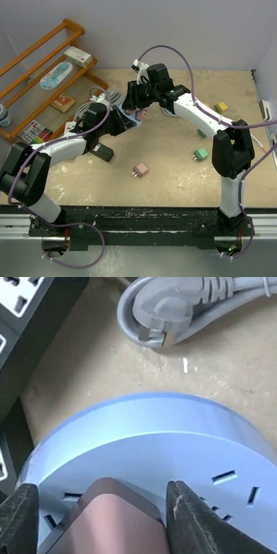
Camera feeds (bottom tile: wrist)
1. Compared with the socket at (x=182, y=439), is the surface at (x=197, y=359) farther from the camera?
yes
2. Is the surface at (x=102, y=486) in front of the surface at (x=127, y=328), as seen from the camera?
yes
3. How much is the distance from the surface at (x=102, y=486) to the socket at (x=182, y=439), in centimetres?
approx. 2.8 cm
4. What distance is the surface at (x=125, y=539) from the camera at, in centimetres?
approx. 11.9 cm
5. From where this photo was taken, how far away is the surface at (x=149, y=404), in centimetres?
approx. 15.5 cm
